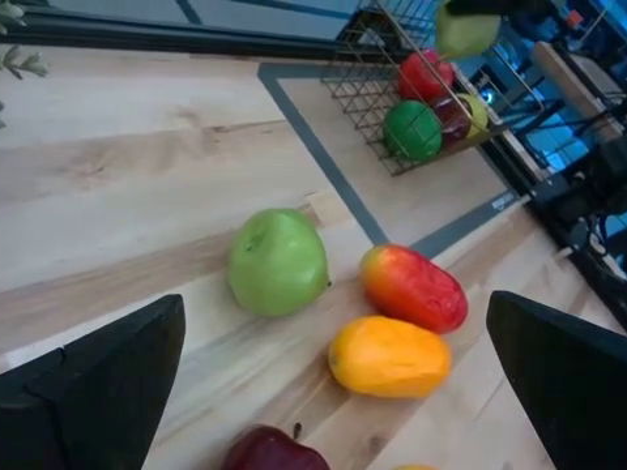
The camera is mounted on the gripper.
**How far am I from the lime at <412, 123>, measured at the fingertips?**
44 cm

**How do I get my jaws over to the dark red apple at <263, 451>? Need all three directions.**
left: 3 cm, down: 12 cm and forward: 7 cm

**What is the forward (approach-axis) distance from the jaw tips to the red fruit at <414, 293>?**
22 cm

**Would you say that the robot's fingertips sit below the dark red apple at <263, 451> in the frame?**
no

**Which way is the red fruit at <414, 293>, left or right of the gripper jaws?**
right

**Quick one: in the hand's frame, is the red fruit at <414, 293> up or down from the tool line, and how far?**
down: 11 cm

